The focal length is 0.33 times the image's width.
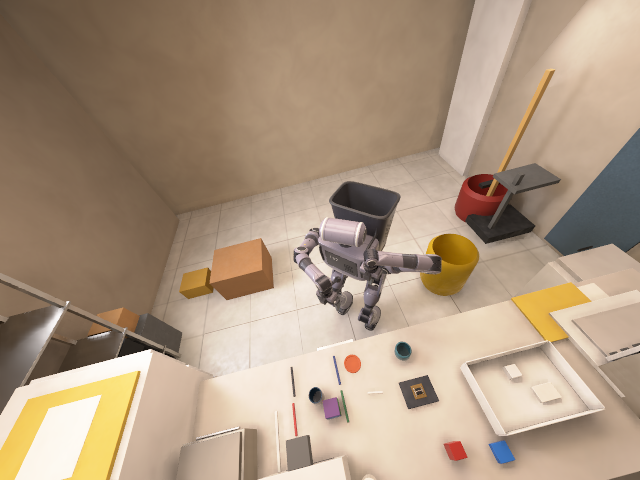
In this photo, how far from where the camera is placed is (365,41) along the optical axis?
2.657m

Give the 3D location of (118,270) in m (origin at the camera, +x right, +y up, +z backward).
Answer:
(-2.082, -0.315, -2.403)

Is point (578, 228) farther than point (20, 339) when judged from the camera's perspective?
Yes

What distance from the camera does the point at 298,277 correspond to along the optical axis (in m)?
2.670

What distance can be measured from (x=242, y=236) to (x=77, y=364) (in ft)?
6.455

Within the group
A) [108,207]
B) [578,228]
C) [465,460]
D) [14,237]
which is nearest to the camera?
[465,460]

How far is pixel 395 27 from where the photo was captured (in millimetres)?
2617

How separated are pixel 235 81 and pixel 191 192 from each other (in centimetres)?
174.9

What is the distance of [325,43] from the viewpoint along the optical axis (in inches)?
102.38

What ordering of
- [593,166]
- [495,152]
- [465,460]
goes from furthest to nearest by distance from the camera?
[495,152] > [593,166] > [465,460]

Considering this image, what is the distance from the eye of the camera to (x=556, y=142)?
2.100 m

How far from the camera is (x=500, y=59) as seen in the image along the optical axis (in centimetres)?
233.2

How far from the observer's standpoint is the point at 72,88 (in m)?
2.466

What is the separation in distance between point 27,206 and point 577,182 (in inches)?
176.12

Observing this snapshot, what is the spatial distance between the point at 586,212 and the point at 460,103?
1.894 m

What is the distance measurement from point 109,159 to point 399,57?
362.0cm

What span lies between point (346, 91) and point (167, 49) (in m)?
2.002

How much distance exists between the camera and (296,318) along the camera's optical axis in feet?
7.729

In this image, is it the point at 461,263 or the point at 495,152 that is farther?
the point at 495,152

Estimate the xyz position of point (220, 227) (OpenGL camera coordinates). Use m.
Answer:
(-1.482, 0.186, -3.464)

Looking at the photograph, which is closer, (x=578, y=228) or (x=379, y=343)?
(x=379, y=343)

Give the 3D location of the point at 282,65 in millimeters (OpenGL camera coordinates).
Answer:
(-430, 2003, -2670)

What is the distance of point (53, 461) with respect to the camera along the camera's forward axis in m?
0.822
